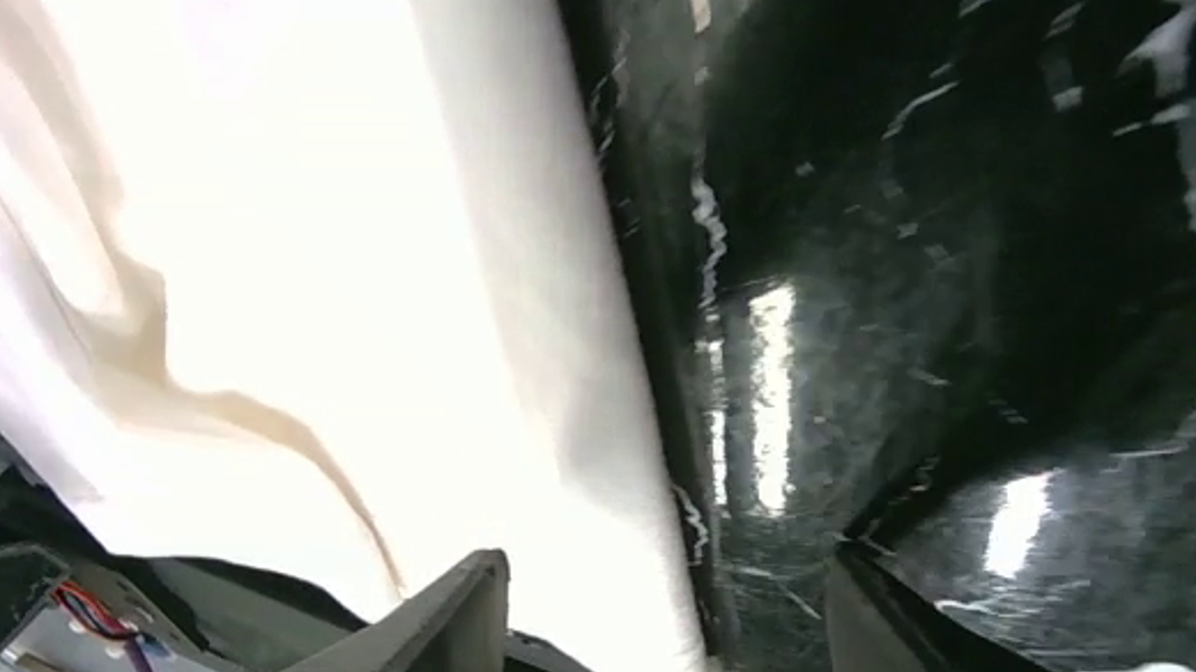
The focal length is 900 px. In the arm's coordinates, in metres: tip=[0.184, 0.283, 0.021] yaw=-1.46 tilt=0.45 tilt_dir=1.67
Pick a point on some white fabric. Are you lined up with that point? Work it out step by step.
White fabric: pixel (277, 270)
Spot straight below the gripper: (701, 508)
Error right in the picture ≈ -0.078 m
Error up in the picture ≈ 0.030 m
Picture right, in the arm's axes = (cos(yaw), sin(yaw)) = (cos(-1.46), sin(-1.46)) = (0.111, -0.994)
Picture up, in the arm's axes = (-sin(yaw), cos(yaw)) = (0.994, 0.111)
Move = error right × picture right + error up × picture up = -0.078 × (0.111, -0.994) + 0.030 × (0.994, 0.111) = (0.021, 0.081) m
Goal = tip + move = (0.184, 0.283) + (0.021, 0.081) = (0.205, 0.364) m
Distance to move = √(0.021² + 0.081²) = 0.084 m
Lined up (within 0.02 m)? 0.084 ≥ 0.02, so no
